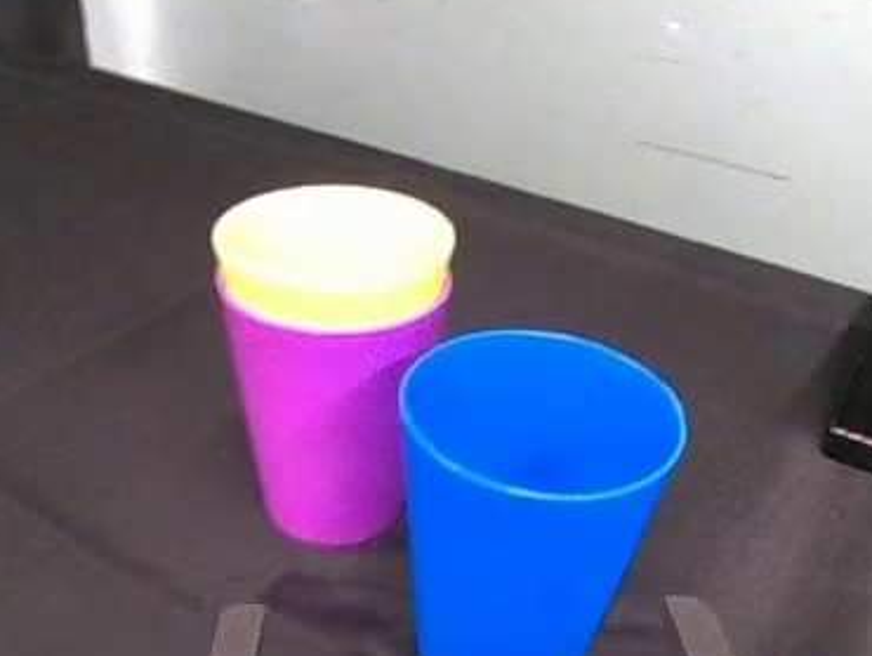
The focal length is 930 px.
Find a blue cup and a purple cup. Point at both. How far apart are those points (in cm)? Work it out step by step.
Blue cup: at (545, 437), depth ≈ 24.6 cm
Purple cup: at (314, 388), depth ≈ 23.8 cm
Gap in the image plane ≈ 6.2 cm
Depth gap = 24.6 − 23.8 = 0.8 cm
Total distance = √(gap in the image plane² + depth gap²) = √(6.2² + 0.8²) = 6.3 cm
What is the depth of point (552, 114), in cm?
77.4
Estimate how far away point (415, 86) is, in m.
0.842
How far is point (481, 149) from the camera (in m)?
0.831
